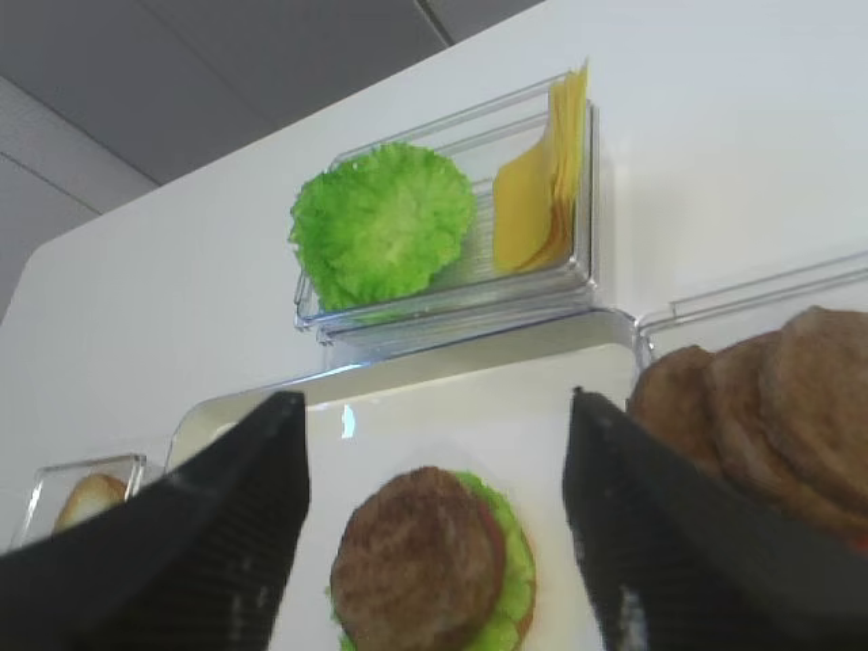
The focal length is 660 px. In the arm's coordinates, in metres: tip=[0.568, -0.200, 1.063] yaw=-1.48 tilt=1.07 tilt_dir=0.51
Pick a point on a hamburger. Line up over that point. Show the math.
Hamburger: pixel (431, 568)
Where the gripper would land: (756, 596)
Error right in the image ~ -0.133 m
Error up in the image ~ 0.017 m
Image right, in the arm's axes = (cos(yaw), sin(yaw)) = (cos(-1.48), sin(-1.48)) = (0.091, -0.996)
Image up, in the arm's axes = (-sin(yaw), cos(yaw)) = (0.996, 0.091)
Move = error right * image right + error up * image up = -0.133 * (0.091, -0.996) + 0.017 * (0.996, 0.091) = (0.005, 0.134) m
New position = tip + move = (0.568, -0.200) + (0.005, 0.134) = (0.573, -0.066) m
Distance to move = sqrt(0.005**2 + 0.134**2) = 0.134 m
Already lined up (within 0.02 m)? 0.134 >= 0.02, so no
